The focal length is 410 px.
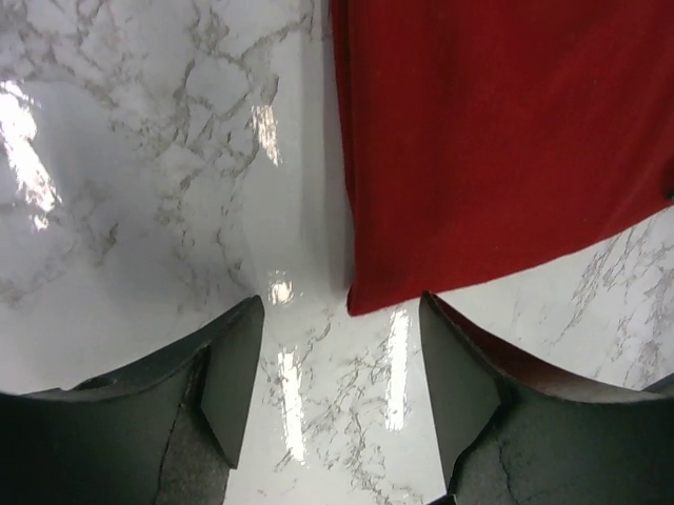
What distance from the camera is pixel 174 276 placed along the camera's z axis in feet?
0.44

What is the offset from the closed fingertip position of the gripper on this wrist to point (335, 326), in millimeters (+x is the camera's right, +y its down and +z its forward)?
(-1, 12, 24)

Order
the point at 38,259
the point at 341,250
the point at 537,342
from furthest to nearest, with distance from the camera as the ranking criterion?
the point at 537,342
the point at 341,250
the point at 38,259

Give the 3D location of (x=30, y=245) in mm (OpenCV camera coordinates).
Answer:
(-87, -2, 114)

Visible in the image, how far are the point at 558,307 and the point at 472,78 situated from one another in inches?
6.30

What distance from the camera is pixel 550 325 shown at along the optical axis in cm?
24.7

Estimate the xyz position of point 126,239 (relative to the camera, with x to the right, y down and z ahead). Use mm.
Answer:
(-65, -4, 124)

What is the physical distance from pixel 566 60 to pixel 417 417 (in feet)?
0.60

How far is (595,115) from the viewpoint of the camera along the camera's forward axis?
0.18 m

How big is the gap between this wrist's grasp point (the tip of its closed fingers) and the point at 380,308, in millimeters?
35

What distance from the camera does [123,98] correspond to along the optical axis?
11.0cm

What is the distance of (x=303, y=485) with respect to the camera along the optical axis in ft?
0.67

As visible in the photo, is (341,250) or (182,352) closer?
(182,352)

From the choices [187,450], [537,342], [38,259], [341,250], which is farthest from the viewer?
[537,342]

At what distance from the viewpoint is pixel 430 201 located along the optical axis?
159 millimetres

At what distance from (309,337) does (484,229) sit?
3.44 inches

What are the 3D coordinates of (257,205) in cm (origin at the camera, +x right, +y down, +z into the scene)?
(-2.9, -1.6, 13.8)

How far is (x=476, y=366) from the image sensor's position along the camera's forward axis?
0.09 m

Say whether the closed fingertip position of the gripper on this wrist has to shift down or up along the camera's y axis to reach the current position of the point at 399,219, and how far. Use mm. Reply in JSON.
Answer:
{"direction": "up", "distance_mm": 32}

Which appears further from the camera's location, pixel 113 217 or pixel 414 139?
pixel 414 139

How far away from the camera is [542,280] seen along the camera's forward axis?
22.6 cm

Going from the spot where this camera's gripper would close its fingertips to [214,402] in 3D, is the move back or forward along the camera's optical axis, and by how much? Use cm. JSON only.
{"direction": "back", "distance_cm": 5.6}

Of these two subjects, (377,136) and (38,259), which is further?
(377,136)

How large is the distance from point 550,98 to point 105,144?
0.16 metres

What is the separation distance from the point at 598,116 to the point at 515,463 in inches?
6.58

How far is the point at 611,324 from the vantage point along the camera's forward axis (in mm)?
282

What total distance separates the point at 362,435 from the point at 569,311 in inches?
5.76
